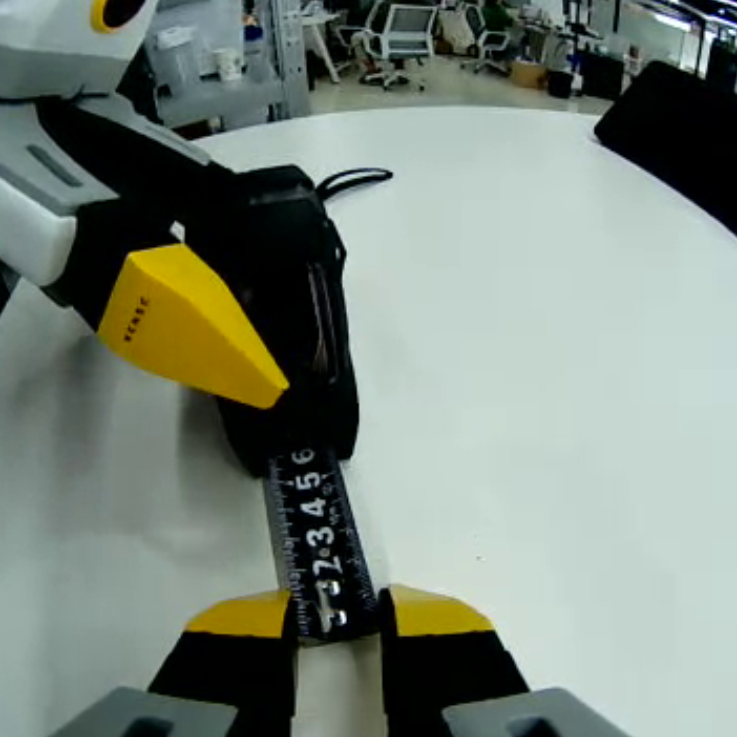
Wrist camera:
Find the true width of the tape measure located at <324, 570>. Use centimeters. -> approximately 2.3 cm
